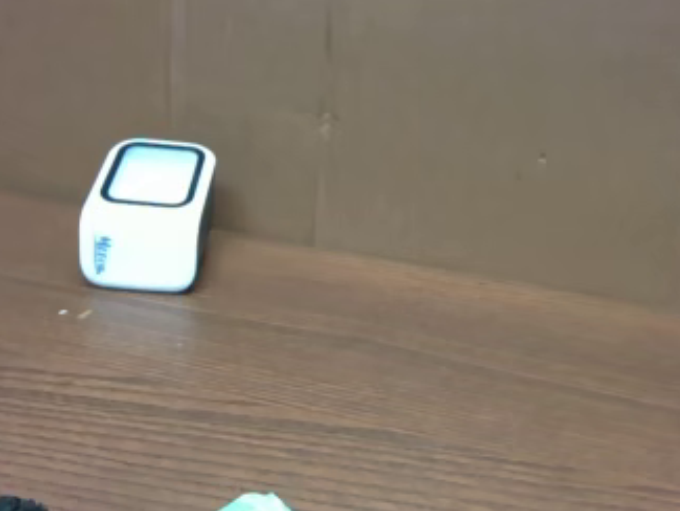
[request] Is point (x=528, y=80) or point (x=459, y=436) the nearer one? Tell me briefly.
[reply] Going with point (x=459, y=436).
[request] What's the camera's distance to point (x=7, y=105)? Answer in a sentence.
[reply] It's about 69.6 cm away.
[request] How much distance separates the camera from point (x=486, y=283)? Tell me briefly.
[reply] Maybe 61.6 cm.
[request] Compute the depth of point (x=137, y=59) in camera coordinates. Answer in a sentence.
[reply] It's about 64.1 cm away.
[request] Compare point (x=473, y=304) with point (x=97, y=392): which one is closer to the camera? Answer in a sentence.
[reply] Point (x=97, y=392) is closer.
[request] Distance from point (x=473, y=304) to point (x=137, y=59)? Tell me briefly.
[reply] Estimated: 37.9 cm.
